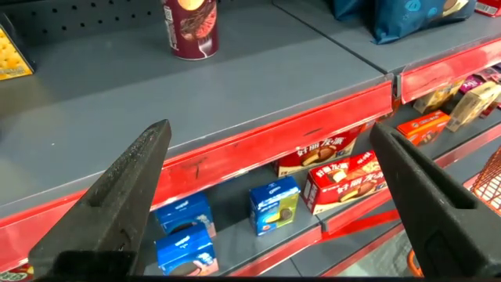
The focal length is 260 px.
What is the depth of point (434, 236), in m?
0.081
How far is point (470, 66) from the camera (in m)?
0.361
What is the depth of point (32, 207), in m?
0.185
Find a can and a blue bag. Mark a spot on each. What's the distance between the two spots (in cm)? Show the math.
Can: at (190, 14), depth ≈ 27.7 cm
Blue bag: at (404, 16), depth ≈ 32.9 cm
Difference in the image plane ≈ 26.2 cm
Depth difference = 32.9 - 27.7 = 5.2 cm
Distance = √(difference in the image plane² + depth difference²) = √(26.2² + 5.2²) = 26.7 cm
